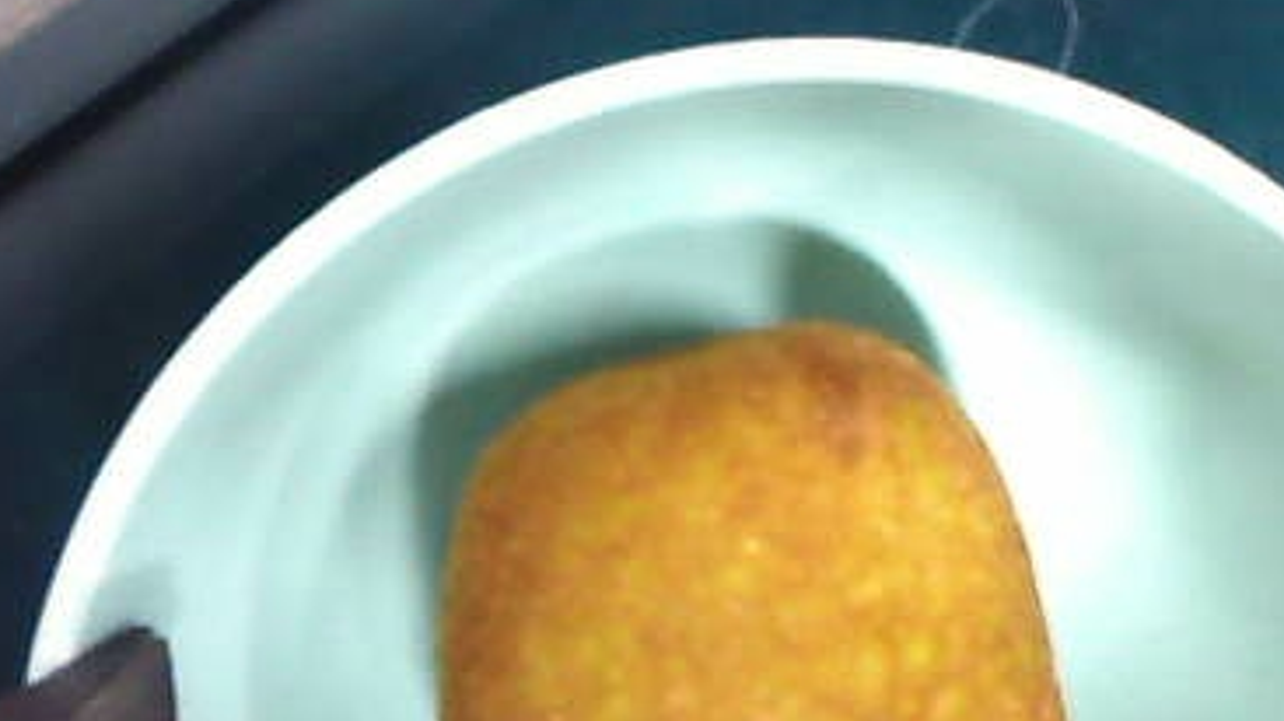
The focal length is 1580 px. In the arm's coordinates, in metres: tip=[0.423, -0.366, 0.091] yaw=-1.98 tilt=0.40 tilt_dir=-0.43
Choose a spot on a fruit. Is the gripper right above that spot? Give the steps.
Fruit: at (750, 642)
Spot straight below the gripper: (779, 645)
Error right in the picture ~ -0.002 m
Error up in the picture ~ 0.000 m
Picture right, in the arm's axes = (cos(yaw), sin(yaw)) = (cos(-1.98), sin(-1.98)) = (-0.398, -0.917)
Picture up, in the arm's axes = (-sin(yaw), cos(yaw)) = (0.917, -0.398)
Move = error right * picture right + error up * picture up = -0.002 * (-0.398, -0.917) + 0.000 * (0.917, -0.398) = (0.001, 0.002) m
New position = tip + move = (0.423, -0.366) + (0.001, 0.002) = (0.424, -0.364) m
Distance to move = sqrt(0.001**2 + 0.002**2) = 0.002 m
Lined up (within 0.02 m)? 0.002 < 0.02, so yes
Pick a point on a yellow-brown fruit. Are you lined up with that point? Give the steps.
Yellow-brown fruit: at (750, 719)
Spot straight below the gripper: (779, 645)
Error right in the picture ~ -0.003 m
Error up in the picture ~ -0.007 m
Picture right, in the arm's axes = (cos(yaw), sin(yaw)) = (cos(-1.98), sin(-1.98)) = (-0.398, -0.917)
Picture up, in the arm's axes = (-sin(yaw), cos(yaw)) = (0.917, -0.398)
Move = error right * picture right + error up * picture up = -0.003 * (-0.398, -0.917) + (-0.007) * (0.917, -0.398) = (-0.005, 0.006) m
New position = tip + move = (0.423, -0.366) + (-0.005, 0.006) = (0.418, -0.360) m
Distance to move = sqrt((-0.005)**2 + 0.006**2) = 0.008 m
Lined up (within 0.02 m)? 0.008 < 0.02, so yes
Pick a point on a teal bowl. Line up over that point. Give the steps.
Teal bowl: at (1233, 390)
Spot straight below the gripper: (779, 645)
Error right in the picture ~ 0.046 m
Error up in the picture ~ 0.020 m
Picture right, in the arm's axes = (cos(yaw), sin(yaw)) = (cos(-1.98), sin(-1.98)) = (-0.398, -0.917)
Picture up, in the arm's axes = (-sin(yaw), cos(yaw)) = (0.917, -0.398)
Move = error right * picture right + error up * picture up = 0.046 * (-0.398, -0.917) + 0.020 * (0.917, -0.398) = (0.000, -0.050) m
New position = tip + move = (0.423, -0.366) + (0.000, -0.050) = (0.423, -0.416) m
Distance to move = sqrt(0.000**2 + (-0.050)**2) = 0.050 m
Lined up to begin with (within 0.02 m)? 0.050 >= 0.02, so no
